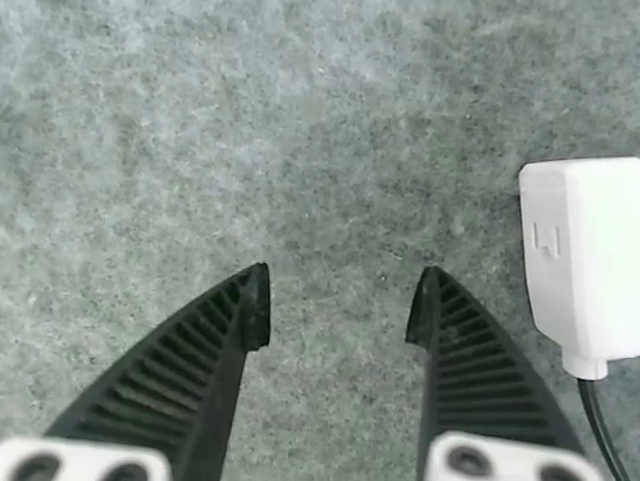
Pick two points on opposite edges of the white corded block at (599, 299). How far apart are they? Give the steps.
Real size ≈ 5.7 cm
Edges: (599, 159), (599, 379)
Size in the image = 379 − 159 = 220 px
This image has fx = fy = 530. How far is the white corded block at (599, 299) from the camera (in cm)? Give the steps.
Depth = focal length × real size / size in the image = 530 × 5.7 / 220 = 13.7 cm
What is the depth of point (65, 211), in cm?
15.4
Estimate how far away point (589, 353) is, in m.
0.134
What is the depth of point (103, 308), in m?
0.155
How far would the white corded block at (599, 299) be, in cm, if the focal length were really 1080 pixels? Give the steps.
Depth = focal length × real size / size in the image = 1080 × 5.7 / 220 = 28.0 cm
